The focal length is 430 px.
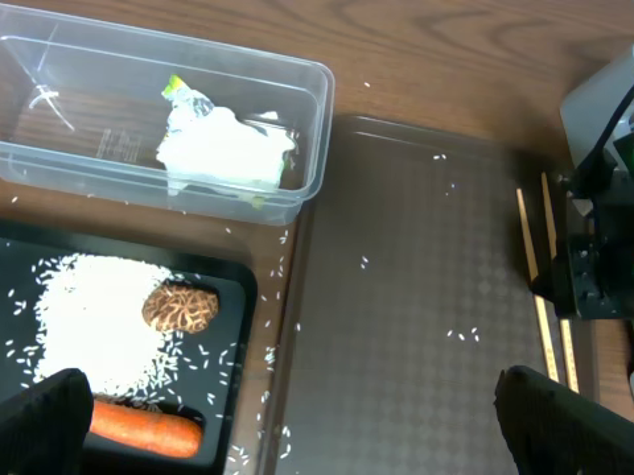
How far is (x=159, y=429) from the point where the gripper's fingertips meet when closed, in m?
0.285

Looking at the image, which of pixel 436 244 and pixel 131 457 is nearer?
pixel 131 457

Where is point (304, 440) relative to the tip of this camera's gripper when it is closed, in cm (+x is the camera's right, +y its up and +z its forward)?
(-0.5, -13.9, 26.9)

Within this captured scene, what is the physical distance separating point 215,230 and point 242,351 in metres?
0.118

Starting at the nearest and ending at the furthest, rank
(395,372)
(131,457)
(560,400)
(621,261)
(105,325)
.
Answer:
1. (560,400)
2. (621,261)
3. (131,457)
4. (105,325)
5. (395,372)

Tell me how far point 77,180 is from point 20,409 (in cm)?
34.7

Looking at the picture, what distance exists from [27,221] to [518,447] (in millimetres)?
437

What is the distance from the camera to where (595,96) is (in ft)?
1.549

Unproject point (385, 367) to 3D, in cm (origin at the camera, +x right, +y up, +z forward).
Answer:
(6.1, -11.8, 39.3)

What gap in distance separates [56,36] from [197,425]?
0.360 metres

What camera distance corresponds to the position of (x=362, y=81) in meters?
0.493

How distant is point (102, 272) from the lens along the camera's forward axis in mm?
378

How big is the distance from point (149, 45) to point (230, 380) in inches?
11.87

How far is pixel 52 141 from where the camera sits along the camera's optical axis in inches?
16.34

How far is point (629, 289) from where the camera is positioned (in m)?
0.308

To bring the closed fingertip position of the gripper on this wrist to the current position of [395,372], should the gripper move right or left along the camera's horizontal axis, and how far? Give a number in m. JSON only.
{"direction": "right", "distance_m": 0.076}

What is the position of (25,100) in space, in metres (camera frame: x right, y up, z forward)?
(-0.297, 0.140, 0.421)

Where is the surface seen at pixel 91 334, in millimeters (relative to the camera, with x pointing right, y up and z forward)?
(-195, -84, 361)

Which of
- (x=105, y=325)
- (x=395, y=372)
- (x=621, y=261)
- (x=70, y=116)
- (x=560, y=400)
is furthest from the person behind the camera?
(x=70, y=116)

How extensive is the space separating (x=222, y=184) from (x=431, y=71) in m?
0.313

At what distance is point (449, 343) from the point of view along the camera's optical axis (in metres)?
0.408

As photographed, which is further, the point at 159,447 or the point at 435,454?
the point at 435,454

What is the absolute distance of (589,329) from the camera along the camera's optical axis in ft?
1.415

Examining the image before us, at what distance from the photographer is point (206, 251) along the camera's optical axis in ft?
1.326

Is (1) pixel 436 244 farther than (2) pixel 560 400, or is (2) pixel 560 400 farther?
(1) pixel 436 244

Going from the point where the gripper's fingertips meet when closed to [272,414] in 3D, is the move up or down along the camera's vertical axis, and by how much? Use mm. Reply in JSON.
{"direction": "down", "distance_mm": 118}

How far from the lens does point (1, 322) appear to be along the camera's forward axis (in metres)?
0.353
